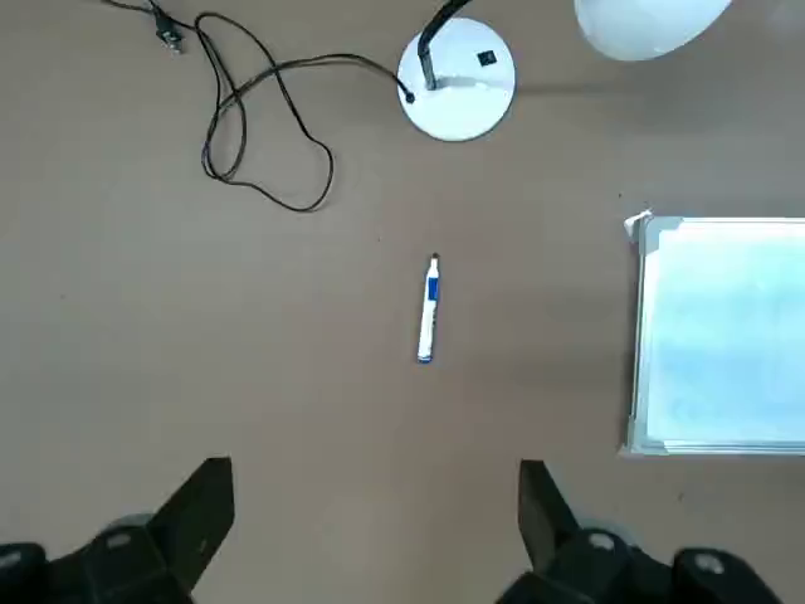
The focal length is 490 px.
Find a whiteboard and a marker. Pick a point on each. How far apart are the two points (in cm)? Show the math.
Whiteboard: pixel (717, 332), depth ≈ 59.4 cm
Marker: pixel (428, 311), depth ≈ 61.0 cm
Gap in the image plane ≈ 35.6 cm
Depth gap = 61.0 − 59.4 = 1.6 cm
Total distance = √(gap in the image plane² + depth gap²) = √(35.6² + 1.6²) = 35.6 cm
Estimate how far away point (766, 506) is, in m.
0.625
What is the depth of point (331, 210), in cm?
61.0
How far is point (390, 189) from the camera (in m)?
0.605
